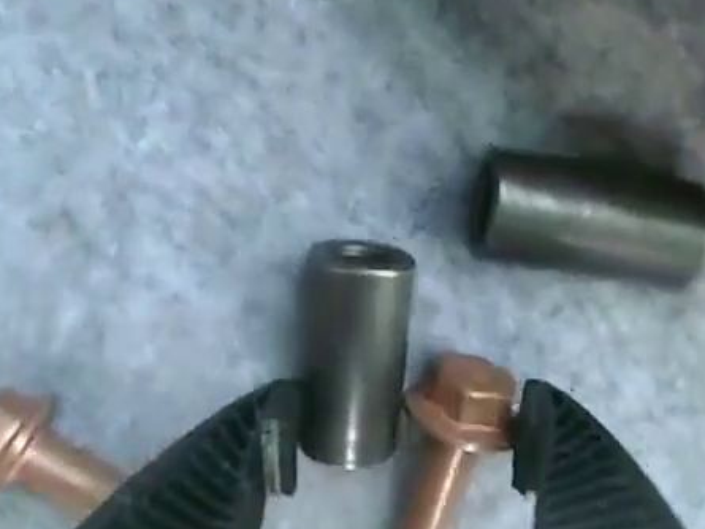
Seen from the camera, point <91, 353> lies at a depth of 0.128 metres.
The range from the camera to the sleeve at <357, 350> is 0.119 metres.
Point <477, 369> lies at roughly 0.127 metres from the camera.
The picture puts point <415, 501> at a depth of 0.134 metres.
Out of point <13, 121> and point <640, 521>, the one further from the camera is point <13, 121>.
From the look of it, point <426, 189> is 0.123 metres from the camera.
In this image, the depth of point <119, 425> is roughly 0.131 metres.
